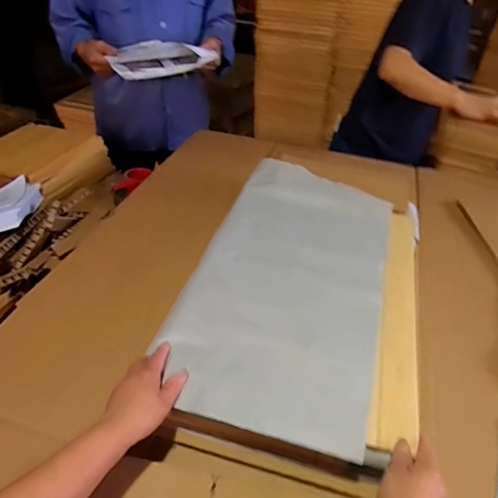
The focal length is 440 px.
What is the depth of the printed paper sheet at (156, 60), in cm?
129.7
